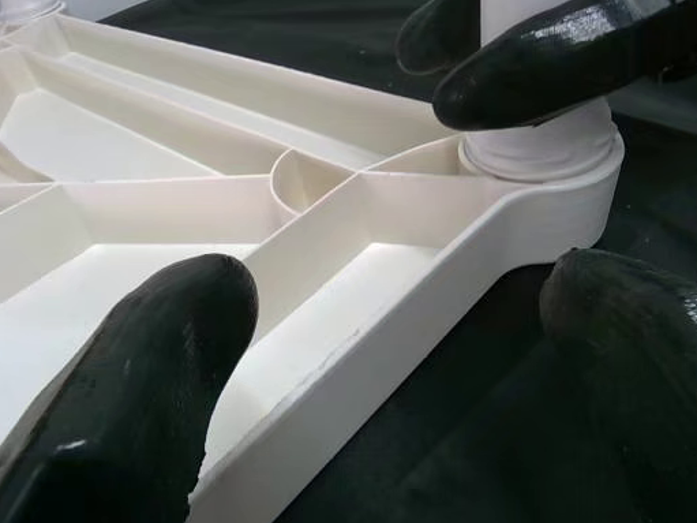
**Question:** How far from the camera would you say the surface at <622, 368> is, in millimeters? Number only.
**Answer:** 76

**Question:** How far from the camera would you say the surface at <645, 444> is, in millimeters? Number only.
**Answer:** 72

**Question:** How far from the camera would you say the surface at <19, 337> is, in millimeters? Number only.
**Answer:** 213

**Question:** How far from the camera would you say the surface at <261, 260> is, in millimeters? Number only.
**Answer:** 177

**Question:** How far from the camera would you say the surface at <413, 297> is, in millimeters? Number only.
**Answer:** 147

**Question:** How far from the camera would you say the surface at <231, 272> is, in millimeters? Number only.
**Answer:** 93

